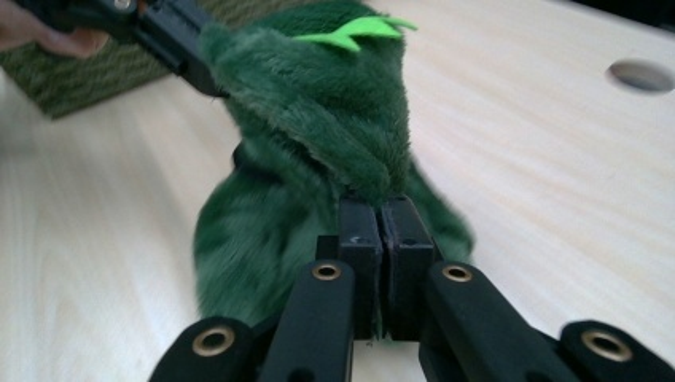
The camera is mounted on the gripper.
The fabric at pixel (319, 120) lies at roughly 9.1 cm from the camera.
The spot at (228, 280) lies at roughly 13.5 cm from the camera.
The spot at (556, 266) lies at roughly 19.3 cm from the camera.
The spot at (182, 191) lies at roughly 24.6 cm from the camera.
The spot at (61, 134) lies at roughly 29.7 cm from the camera.
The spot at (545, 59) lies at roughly 31.9 cm from the camera.
